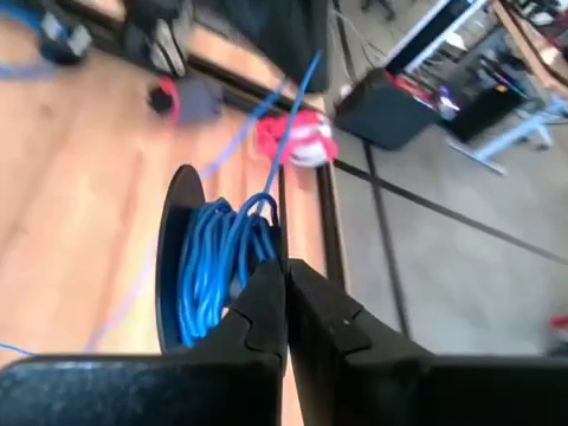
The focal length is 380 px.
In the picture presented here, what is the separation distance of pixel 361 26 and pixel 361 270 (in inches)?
93.78

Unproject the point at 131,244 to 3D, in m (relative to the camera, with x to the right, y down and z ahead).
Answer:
(-0.183, 0.037, 0.439)

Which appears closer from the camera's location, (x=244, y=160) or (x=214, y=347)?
(x=214, y=347)

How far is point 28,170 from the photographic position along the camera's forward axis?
0.409 metres

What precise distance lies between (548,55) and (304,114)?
298.0cm

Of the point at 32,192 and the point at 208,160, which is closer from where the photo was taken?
the point at 32,192

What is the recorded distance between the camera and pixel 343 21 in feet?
10.361

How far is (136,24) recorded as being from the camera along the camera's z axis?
1.781 feet

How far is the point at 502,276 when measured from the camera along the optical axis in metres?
2.518

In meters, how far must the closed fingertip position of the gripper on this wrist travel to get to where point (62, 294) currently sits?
0.352

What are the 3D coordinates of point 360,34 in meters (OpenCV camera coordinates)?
(0.620, -1.469, 3.177)

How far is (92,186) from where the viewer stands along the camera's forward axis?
44.4 cm

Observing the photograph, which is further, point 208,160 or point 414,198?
point 414,198

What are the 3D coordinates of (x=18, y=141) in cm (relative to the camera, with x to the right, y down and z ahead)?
(-31.5, -8.5, 41.7)

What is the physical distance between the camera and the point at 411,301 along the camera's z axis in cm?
192.0

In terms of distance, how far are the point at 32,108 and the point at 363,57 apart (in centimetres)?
292.8

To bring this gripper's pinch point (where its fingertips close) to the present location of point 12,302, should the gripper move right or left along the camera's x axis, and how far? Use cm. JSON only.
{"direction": "left", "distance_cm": 26.2}

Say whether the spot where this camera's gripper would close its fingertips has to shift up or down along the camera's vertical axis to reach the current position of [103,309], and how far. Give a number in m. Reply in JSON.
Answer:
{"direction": "down", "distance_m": 0.085}

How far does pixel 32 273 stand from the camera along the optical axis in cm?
36.2

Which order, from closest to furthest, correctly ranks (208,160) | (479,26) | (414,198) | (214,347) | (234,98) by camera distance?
(214,347), (208,160), (234,98), (414,198), (479,26)

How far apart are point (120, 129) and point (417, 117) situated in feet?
6.779

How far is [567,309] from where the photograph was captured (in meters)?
2.755

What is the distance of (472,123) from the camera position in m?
3.103

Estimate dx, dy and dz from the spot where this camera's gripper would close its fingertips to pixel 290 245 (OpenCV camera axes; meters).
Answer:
(0.009, 0.032, 0.471)

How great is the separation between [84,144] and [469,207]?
2.738 metres

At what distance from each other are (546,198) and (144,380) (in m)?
4.203

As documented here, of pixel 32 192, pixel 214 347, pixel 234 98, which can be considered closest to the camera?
pixel 214 347
